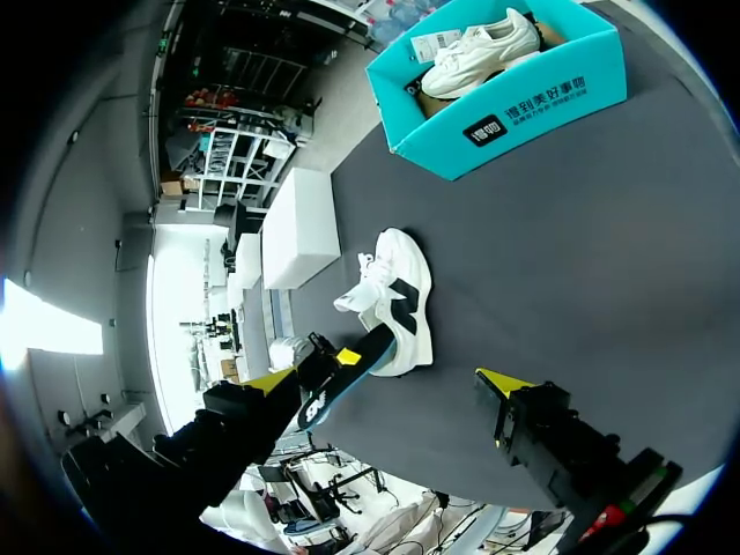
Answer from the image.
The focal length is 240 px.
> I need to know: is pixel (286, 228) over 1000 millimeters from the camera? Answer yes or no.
no
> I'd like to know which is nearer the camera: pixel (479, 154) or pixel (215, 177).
pixel (479, 154)
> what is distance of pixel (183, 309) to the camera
3285 millimeters
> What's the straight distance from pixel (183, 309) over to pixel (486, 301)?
4904 millimeters
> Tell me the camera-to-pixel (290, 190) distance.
666 millimeters
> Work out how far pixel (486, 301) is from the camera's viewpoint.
378 millimeters
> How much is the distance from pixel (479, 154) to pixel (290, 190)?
561 millimeters
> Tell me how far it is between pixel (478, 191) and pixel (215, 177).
4225 millimeters
